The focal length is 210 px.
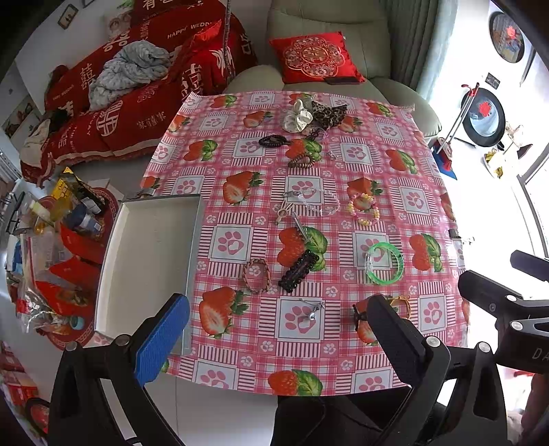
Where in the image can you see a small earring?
(312, 315)

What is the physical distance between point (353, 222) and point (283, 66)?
0.942 metres

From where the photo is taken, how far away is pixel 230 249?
0.363 metres

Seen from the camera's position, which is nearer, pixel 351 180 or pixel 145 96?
pixel 351 180

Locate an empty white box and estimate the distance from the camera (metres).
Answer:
(148, 261), 0.352 metres

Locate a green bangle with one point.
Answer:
[384,262]

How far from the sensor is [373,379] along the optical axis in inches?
10.12

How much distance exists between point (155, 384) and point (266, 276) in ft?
3.082

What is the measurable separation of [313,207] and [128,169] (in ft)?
4.818

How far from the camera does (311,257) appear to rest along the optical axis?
0.348 meters

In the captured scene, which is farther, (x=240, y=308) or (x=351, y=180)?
(x=351, y=180)

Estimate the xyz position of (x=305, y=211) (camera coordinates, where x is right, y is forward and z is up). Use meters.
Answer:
(0.053, 0.390, 0.042)

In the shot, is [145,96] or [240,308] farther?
[145,96]

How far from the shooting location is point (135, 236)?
14.82 inches

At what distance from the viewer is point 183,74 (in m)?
0.733

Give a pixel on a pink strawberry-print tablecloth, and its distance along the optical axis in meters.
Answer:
(343,343), 0.290 meters

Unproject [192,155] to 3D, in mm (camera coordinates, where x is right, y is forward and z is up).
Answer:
(-210, 471, 195)

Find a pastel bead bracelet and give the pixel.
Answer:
[364,209]

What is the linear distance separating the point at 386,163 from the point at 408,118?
29.6 centimetres

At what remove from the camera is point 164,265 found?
34.9 cm

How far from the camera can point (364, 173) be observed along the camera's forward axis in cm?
42.5

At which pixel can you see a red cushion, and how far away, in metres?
(314, 58), 0.769 metres

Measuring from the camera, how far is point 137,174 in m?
1.178
